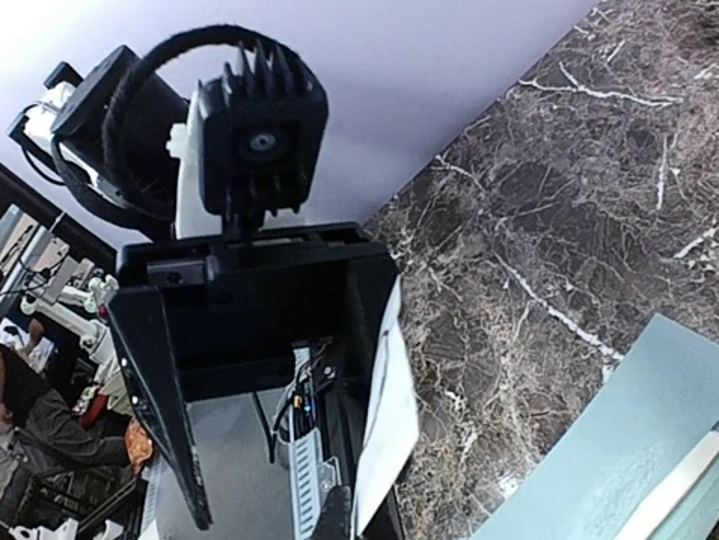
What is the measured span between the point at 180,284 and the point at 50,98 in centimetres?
35.2

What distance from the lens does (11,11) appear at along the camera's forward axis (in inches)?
21.98

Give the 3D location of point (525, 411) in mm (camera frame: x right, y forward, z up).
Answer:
(127, 375, -109)

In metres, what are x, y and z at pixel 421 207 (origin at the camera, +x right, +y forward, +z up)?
(0.081, 0.672, 0.082)

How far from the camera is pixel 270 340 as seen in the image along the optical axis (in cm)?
21.2

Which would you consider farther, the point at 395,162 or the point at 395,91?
the point at 395,162

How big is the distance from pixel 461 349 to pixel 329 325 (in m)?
0.28

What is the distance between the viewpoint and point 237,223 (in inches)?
7.61

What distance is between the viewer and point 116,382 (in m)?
0.88

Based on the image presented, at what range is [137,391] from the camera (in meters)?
0.18

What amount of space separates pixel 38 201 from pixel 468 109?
2.258 ft

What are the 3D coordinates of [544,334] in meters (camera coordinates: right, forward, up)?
(0.152, 0.403, -0.053)

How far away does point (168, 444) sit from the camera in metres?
0.14

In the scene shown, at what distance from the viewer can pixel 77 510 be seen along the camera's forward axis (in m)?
2.56

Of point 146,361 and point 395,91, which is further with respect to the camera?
point 395,91

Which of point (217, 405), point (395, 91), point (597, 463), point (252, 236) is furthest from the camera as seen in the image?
point (217, 405)

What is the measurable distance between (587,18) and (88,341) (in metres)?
1.37

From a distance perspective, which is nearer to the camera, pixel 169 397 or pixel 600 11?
pixel 169 397

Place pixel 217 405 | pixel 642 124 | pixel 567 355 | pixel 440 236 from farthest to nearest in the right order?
1. pixel 217 405
2. pixel 440 236
3. pixel 642 124
4. pixel 567 355

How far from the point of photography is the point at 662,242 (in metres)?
0.36

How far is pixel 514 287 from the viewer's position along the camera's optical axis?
46.0 cm

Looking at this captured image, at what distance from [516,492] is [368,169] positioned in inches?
21.33

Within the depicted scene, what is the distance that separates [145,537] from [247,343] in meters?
0.61
